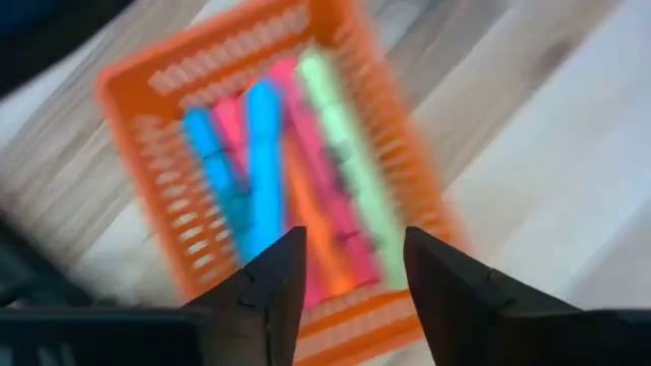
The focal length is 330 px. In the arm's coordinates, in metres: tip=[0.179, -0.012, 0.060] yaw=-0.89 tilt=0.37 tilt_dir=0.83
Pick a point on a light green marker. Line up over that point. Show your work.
Light green marker: at (317, 74)
Spot straight below the gripper: (355, 229)
Gap right in the picture ≈ -0.017 m
Gap up in the picture ≈ 0.068 m
Picture right, in the arm's axes = (cos(yaw), sin(yaw)) = (cos(-0.89), sin(-0.89)) = (0.629, -0.777)
Picture up, in the arm's axes = (-sin(yaw), cos(yaw)) = (0.777, 0.629)
Move = gap right × picture right + gap up × picture up = -0.017 × (0.629, -0.777) + 0.068 × (0.777, 0.629) = (0.042, 0.056) m
Goal = tip + move = (0.179, -0.012) + (0.042, 0.056) = (0.221, 0.044) m
Distance to move = √(0.042² + 0.056²) = 0.070 m
Lined up before the move (within 0.02 m)? 0.070 ≥ 0.02, so no
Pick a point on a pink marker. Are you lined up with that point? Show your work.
Pink marker: at (353, 239)
Spot straight below the gripper: (355, 229)
Gap right in the picture ≈ -0.002 m
Gap up in the picture ≈ -0.005 m
Picture right, in the arm's axes = (cos(yaw), sin(yaw)) = (cos(-0.89), sin(-0.89)) = (0.629, -0.777)
Picture up, in the arm's axes = (-sin(yaw), cos(yaw)) = (0.777, 0.629)
Move = gap right × picture right + gap up × picture up = -0.002 × (0.629, -0.777) + (-0.005) × (0.777, 0.629) = (-0.005, -0.002) m
Goal = tip + move = (0.179, -0.012) + (-0.005, -0.002) = (0.174, -0.014) m
Distance to move = √((-0.005)² + (-0.002)²) = 0.005 m
Lined up (within 0.02 m)? 0.005 < 0.02, so yes
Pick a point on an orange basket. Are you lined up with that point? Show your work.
Orange basket: at (201, 66)
Spot straight below the gripper: (355, 229)
Gap right in the picture ≈ -0.074 m
Gap up in the picture ≈ 0.078 m
Picture right, in the arm's axes = (cos(yaw), sin(yaw)) = (cos(-0.89), sin(-0.89)) = (0.629, -0.777)
Picture up, in the arm's axes = (-sin(yaw), cos(yaw)) = (0.777, 0.629)
Move = gap right × picture right + gap up × picture up = -0.074 × (0.629, -0.777) + 0.078 × (0.777, 0.629) = (0.014, 0.107) m
Goal = tip + move = (0.179, -0.012) + (0.014, 0.107) = (0.193, 0.095) m
Distance to move = √(0.014² + 0.107²) = 0.108 m
Lined up (within 0.02 m)? 0.108 ≥ 0.02, so no
